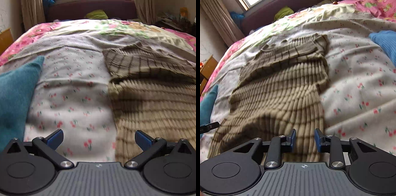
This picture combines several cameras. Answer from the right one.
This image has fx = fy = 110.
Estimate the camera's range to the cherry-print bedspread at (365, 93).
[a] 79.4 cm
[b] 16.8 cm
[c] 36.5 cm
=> b
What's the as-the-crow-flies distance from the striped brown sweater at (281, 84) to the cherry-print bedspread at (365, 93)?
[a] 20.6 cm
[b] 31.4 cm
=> a
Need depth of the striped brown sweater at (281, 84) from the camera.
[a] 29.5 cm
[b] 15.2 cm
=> a
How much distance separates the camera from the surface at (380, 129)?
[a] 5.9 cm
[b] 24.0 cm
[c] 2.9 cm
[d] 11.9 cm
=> d
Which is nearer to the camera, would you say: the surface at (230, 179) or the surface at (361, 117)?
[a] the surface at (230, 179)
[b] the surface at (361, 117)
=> a
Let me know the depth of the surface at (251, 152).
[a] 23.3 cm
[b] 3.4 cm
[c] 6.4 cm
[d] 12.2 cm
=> c
